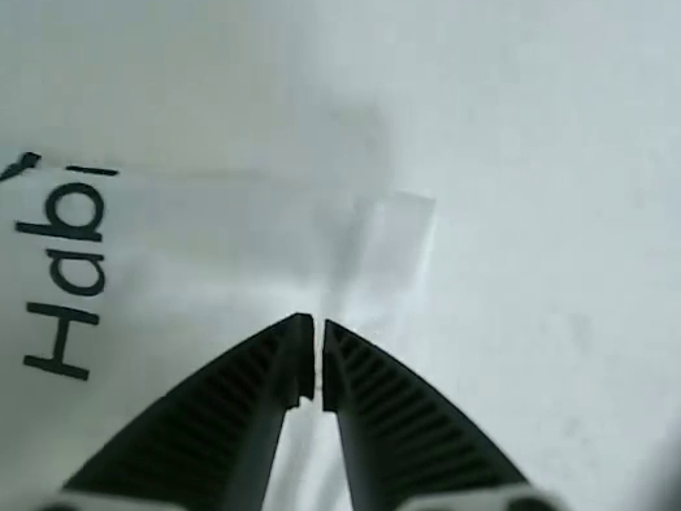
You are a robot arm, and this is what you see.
[request] Find the real distance, not the image one, between point (x=0, y=112) and point (x=98, y=27). (in cm)
[reply] 3.3
[request] Find the real distance, not the image one, between the white shirt at (x=164, y=265) and point (x=641, y=291). (in cm)
[reply] 12.8
[request] Find the real distance, not the image one, between point (x=53, y=394) and point (x=513, y=507). (in cm)
[reply] 13.1
